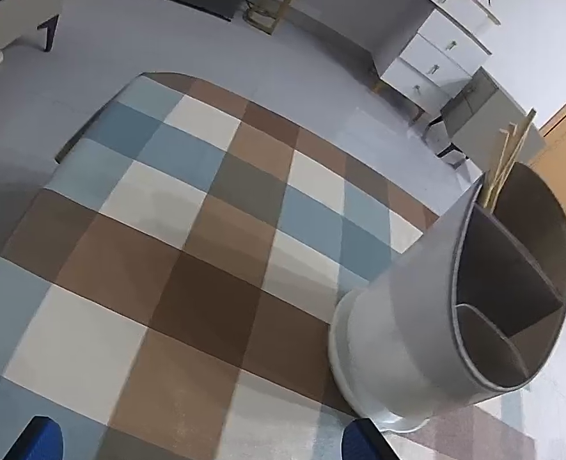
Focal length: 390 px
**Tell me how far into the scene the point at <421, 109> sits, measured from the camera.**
187.9 centimeters from the camera.

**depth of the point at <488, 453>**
Roughly 31.1 centimeters from the viewpoint.

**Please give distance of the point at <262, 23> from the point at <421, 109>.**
My estimate is 85.8 centimeters.

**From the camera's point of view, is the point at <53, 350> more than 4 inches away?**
yes

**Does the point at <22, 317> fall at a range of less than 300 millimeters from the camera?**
yes

